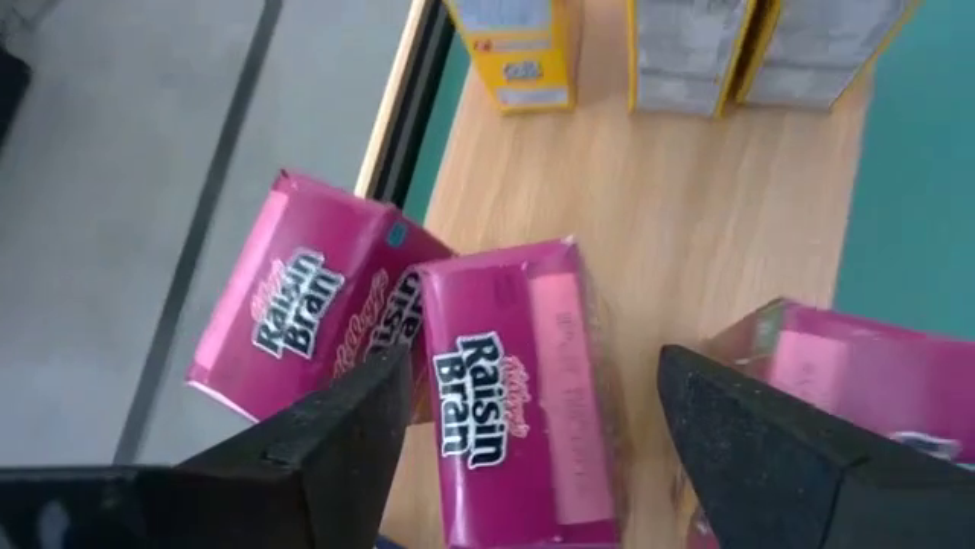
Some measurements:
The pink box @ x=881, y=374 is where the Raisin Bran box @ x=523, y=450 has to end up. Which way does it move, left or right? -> right
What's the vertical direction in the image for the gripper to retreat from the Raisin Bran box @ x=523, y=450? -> up
